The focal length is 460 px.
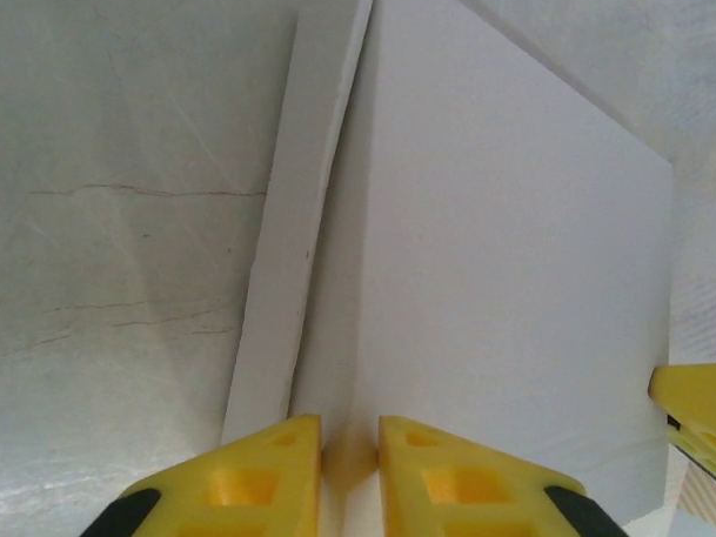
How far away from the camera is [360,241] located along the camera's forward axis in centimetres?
9.6

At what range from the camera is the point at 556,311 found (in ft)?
0.481

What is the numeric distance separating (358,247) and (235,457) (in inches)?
1.81

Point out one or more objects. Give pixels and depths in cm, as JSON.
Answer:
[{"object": "paper box", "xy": [495, 276], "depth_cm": 12.5}]

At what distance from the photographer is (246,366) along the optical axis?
0.117 m

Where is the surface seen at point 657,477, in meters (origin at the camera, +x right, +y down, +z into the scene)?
(0.133, 0.093, 0.206)

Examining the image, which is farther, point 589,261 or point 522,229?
point 589,261

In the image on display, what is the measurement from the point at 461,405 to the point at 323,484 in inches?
1.71

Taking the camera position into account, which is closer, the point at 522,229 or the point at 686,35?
the point at 522,229

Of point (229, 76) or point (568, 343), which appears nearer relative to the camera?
point (229, 76)

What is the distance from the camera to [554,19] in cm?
18.6

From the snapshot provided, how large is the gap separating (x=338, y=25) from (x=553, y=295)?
100 mm

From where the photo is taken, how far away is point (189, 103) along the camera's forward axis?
0.348 ft

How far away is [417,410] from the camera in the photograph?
0.106 metres

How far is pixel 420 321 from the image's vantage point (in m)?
0.107

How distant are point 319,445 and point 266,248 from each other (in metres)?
0.052

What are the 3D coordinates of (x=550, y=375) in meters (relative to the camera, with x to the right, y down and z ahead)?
(0.060, 0.034, 0.146)

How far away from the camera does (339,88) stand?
96 millimetres
